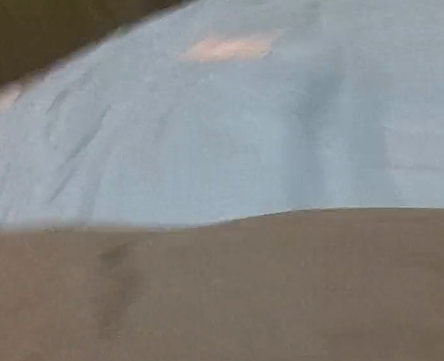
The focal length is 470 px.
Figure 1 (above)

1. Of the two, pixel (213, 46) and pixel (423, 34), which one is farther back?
pixel (213, 46)
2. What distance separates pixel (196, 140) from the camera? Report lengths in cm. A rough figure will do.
roughly 29cm
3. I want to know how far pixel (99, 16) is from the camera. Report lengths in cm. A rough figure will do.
roughly 139cm
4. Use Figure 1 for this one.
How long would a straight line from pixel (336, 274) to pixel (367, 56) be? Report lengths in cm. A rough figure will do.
roughly 16cm
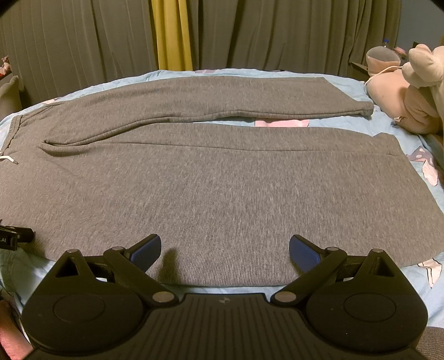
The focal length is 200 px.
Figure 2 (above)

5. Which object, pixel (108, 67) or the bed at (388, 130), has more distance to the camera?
pixel (108, 67)
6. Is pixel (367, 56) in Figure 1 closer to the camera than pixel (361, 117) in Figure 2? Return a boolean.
true
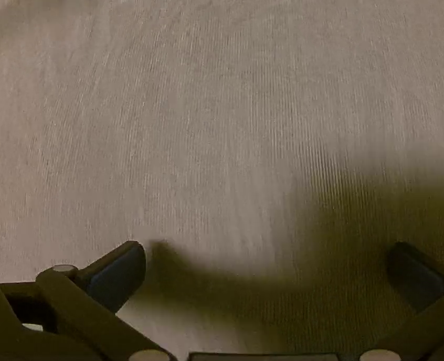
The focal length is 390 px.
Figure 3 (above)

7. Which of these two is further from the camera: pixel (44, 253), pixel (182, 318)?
pixel (44, 253)
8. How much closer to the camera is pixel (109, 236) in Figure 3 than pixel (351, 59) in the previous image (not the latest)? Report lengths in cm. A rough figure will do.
80cm
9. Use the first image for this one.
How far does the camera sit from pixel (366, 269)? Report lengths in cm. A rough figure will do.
roughly 16cm
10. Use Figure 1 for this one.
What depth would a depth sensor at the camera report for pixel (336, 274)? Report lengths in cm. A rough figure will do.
roughly 16cm
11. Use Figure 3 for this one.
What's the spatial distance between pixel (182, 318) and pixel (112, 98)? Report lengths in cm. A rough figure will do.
roughly 11cm
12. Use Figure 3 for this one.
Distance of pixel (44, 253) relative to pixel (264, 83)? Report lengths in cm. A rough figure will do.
roughly 13cm
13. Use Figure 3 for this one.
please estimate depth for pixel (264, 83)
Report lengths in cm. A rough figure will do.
roughly 16cm
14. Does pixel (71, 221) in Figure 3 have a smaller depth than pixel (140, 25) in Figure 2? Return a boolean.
true
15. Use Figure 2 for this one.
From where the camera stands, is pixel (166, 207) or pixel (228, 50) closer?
pixel (166, 207)
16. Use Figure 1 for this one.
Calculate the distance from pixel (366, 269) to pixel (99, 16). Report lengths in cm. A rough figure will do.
roughly 141cm
